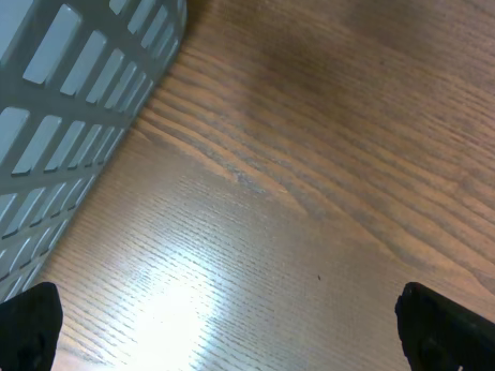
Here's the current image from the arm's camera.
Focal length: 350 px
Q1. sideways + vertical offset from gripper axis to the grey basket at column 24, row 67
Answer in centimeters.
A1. left: 6.0 cm, up: 5.7 cm

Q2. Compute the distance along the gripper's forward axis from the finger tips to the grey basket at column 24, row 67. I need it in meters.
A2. 0.037 m

